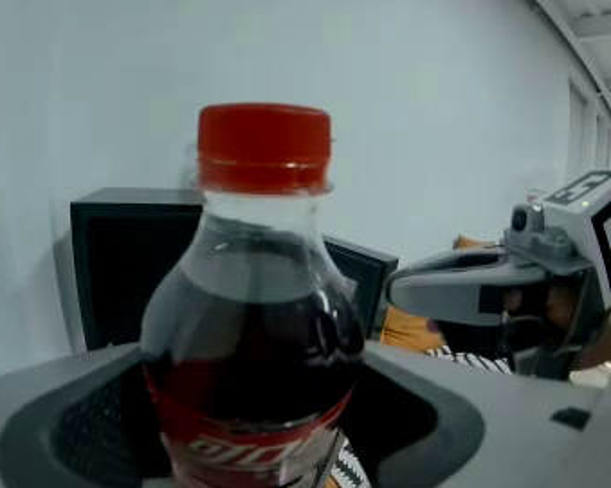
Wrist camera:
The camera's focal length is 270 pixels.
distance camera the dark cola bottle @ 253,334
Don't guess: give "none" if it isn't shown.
7.7 centimeters

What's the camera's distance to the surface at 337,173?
115.2 centimeters

